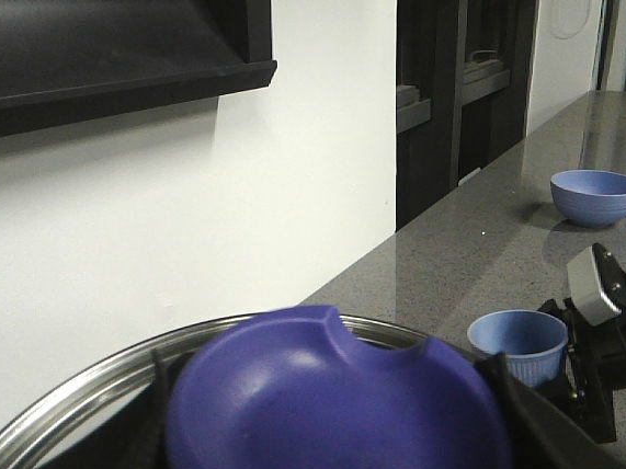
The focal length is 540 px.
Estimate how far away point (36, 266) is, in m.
0.417
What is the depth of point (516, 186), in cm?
113.1
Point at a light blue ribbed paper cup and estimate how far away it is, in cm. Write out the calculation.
Location: (533, 336)
Edge pixels: (483, 315), (560, 362)
Size in pixels = √((560 - 483)² + (362 - 315)²) = 90 px
Physical size ≈ 8.5 cm
Depth = focal length × physical size / size in pixels = 540 × 8.5 / 90 = 51.0 cm
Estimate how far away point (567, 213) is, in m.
0.916
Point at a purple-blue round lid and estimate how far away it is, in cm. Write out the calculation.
Location: (302, 424)
Edge pixels: (168, 415), (500, 415)
Size in pixels = 500 - 168 = 332 px
Physical size ≈ 5.2 cm
Depth = focal length × physical size / size in pixels = 540 × 5.2 / 332 = 8.5 cm
